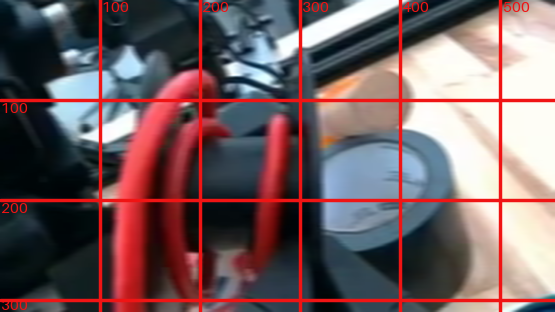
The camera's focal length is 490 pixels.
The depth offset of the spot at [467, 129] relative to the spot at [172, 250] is 12 inches.
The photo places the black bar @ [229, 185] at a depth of 4 inches.
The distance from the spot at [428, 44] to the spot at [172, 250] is 20 inches.
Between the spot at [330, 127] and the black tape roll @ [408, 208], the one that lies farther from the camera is the spot at [330, 127].
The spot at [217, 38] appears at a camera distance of 20 inches.
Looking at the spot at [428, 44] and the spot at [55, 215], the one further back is the spot at [428, 44].
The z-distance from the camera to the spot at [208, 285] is 5 inches.
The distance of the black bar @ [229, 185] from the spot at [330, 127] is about 9 inches.
